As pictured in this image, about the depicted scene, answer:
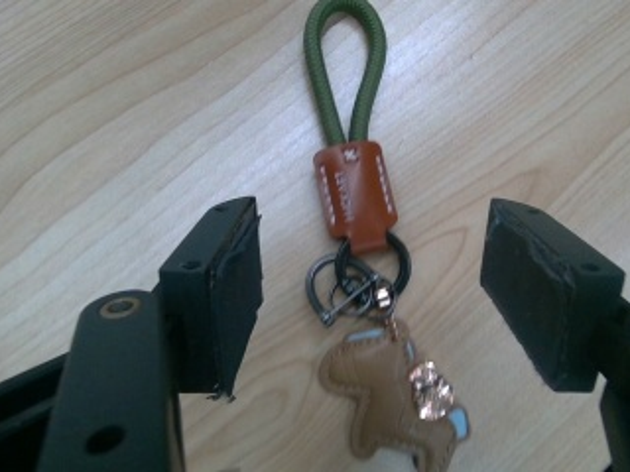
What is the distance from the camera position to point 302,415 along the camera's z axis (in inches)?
5.96

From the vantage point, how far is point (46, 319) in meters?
0.155

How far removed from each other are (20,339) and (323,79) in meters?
0.142

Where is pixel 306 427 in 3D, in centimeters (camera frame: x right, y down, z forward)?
(-0.3, 6.8, 15.1)

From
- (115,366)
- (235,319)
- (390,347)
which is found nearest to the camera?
(115,366)

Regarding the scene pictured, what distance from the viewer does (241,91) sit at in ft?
0.552

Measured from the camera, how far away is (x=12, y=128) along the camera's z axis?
0.539 ft

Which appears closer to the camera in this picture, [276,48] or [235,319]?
[235,319]

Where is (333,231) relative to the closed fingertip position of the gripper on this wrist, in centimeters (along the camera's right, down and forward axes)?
(-0.6, 0.3, 4.6)

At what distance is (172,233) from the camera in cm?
16.0

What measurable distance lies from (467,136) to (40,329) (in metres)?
0.173

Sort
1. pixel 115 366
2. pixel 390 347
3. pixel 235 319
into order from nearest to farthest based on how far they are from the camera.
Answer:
pixel 115 366
pixel 235 319
pixel 390 347

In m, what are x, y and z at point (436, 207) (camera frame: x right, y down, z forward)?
(0.047, -0.011, 0.163)

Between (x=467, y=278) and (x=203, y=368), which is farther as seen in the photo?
(x=467, y=278)

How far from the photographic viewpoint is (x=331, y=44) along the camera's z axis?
17.2 centimetres

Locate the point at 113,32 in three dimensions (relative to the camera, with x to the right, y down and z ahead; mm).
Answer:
(-78, -79, 171)

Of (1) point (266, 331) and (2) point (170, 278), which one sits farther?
(1) point (266, 331)

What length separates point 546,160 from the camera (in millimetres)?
166

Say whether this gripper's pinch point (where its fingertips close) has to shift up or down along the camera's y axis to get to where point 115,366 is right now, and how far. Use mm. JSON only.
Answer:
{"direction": "down", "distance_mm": 23}

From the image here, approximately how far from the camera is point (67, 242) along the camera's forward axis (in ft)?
0.521

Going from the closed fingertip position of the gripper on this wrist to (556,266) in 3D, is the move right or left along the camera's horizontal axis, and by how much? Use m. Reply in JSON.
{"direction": "right", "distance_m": 0.033}

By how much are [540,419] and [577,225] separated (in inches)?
3.02

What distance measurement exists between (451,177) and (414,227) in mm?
25

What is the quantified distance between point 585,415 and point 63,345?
0.626 feet

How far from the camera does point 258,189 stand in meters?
0.163

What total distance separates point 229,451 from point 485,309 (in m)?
0.105

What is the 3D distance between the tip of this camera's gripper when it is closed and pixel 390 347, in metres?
0.065
